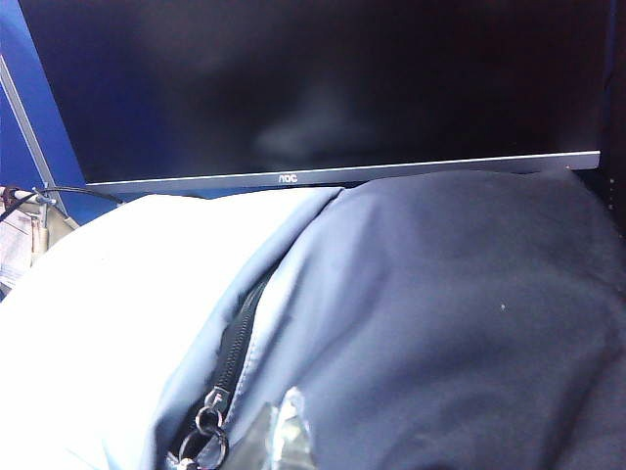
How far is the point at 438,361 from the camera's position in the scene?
189mm

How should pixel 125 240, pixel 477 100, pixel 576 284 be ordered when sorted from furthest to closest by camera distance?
pixel 477 100, pixel 125 240, pixel 576 284

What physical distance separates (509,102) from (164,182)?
42.6 centimetres

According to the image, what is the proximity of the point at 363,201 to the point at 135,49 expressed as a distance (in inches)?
15.27

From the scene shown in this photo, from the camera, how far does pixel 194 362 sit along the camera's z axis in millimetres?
236

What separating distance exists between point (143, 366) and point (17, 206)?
1.675 feet

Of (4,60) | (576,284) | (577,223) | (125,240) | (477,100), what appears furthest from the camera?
(4,60)

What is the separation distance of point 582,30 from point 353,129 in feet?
0.73

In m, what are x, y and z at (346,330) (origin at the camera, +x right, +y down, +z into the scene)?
(0.014, 0.048, 0.219)

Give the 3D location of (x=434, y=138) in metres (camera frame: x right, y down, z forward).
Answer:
(0.120, -0.098, 0.459)

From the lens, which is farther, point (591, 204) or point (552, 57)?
point (552, 57)

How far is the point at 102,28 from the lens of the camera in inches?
20.45

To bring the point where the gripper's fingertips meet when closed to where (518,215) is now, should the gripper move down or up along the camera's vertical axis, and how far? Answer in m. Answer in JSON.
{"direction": "up", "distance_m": 0.047}

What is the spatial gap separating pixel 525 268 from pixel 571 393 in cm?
6.3

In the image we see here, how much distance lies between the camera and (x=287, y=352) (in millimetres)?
240

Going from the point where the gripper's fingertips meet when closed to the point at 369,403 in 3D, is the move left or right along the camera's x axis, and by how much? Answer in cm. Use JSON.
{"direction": "right", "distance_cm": 3.0}

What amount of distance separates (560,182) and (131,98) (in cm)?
48.5

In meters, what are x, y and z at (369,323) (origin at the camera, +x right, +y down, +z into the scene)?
(0.024, 0.043, 0.211)

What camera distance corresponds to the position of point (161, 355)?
251 mm

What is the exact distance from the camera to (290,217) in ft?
1.04

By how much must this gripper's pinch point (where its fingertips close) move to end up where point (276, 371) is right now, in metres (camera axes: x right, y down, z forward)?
(-0.013, 0.035, 0.138)

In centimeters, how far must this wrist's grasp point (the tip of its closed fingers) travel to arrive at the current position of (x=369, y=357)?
11.1

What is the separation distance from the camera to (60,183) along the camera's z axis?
666 mm

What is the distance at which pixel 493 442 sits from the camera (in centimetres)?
16.5

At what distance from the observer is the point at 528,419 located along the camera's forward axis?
0.539 feet

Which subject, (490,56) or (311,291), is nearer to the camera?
(311,291)
